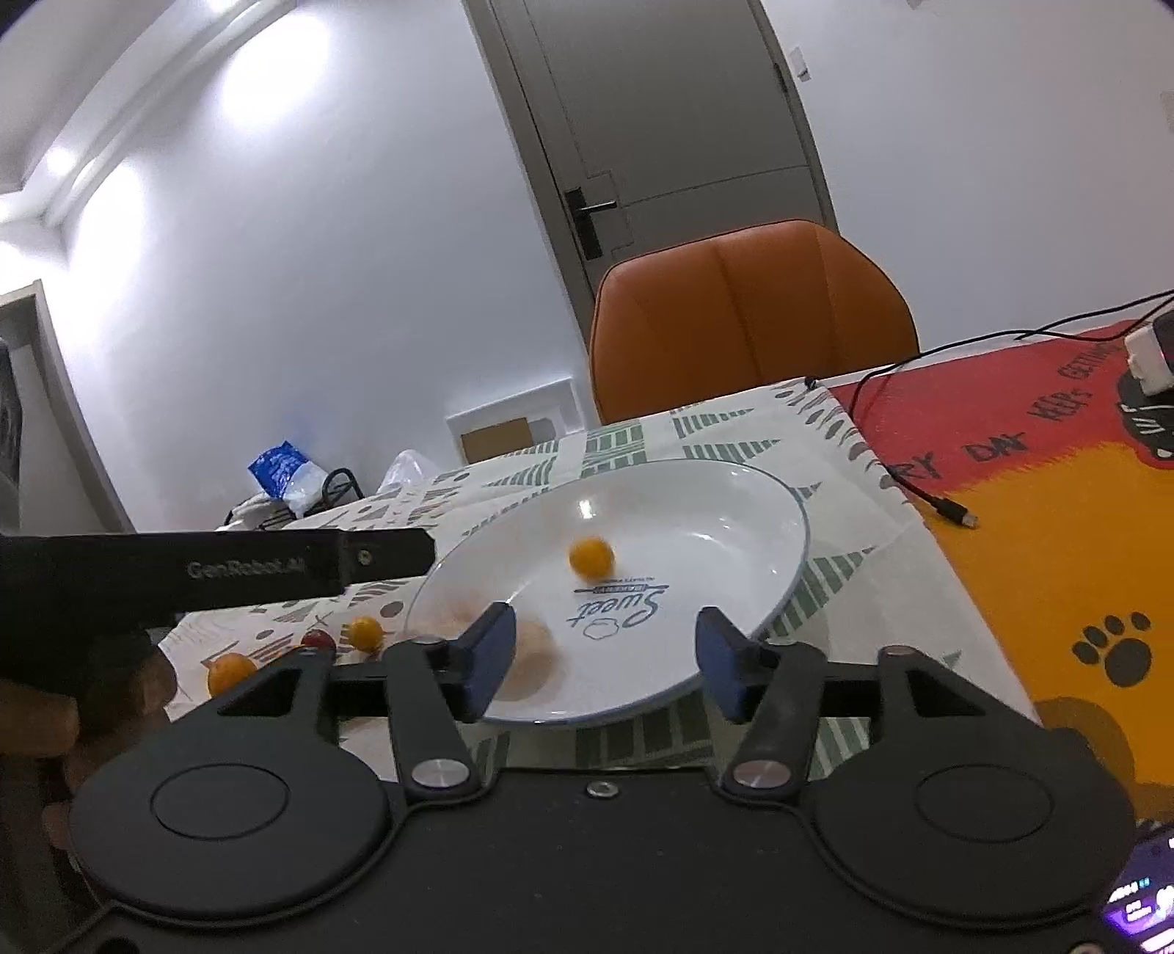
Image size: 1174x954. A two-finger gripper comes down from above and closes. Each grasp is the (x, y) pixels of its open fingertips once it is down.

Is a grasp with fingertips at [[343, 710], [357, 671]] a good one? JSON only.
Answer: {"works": false, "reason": "misses"}

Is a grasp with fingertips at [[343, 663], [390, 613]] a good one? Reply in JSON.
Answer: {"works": true}

